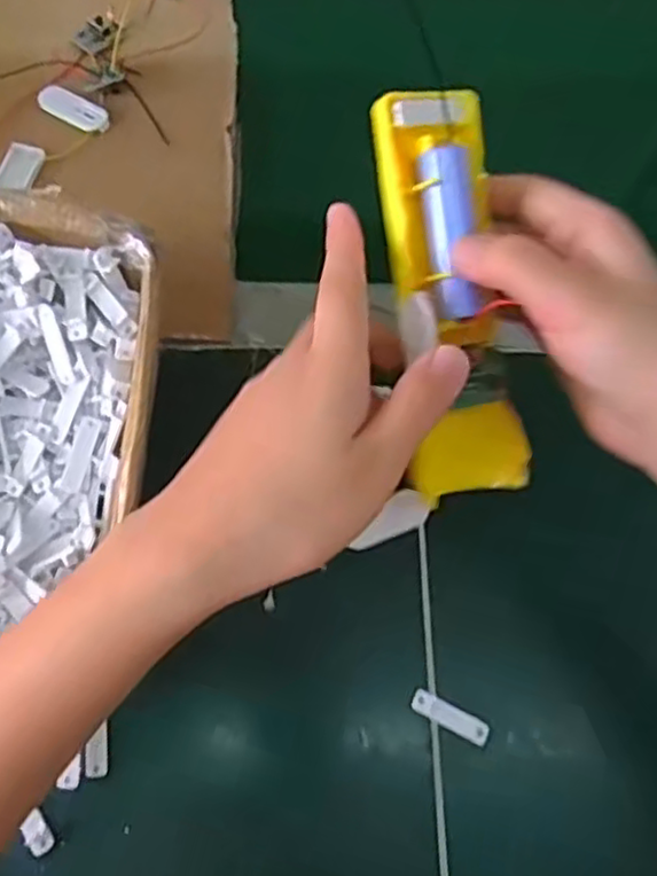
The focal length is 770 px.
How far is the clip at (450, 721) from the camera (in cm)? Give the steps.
Edge pixels: (413, 697), (488, 738)
True size ≈ 4.1 cm
Size in pixels = √((488 − 413)² + (738 − 697)²) = 85 px
Depth = focal length × true size / size in pixels = 770 × 4.1 / 85 = 37.1 cm
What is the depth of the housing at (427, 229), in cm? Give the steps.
Edge pixels: (425, 91), (437, 342)
True size ≈ 9.8 cm
Size in pixels = √((437 − 425)² + (342 − 91)²) = 251 px
Depth = focal length × true size / size in pixels = 770 × 9.8 / 251 = 30.1 cm
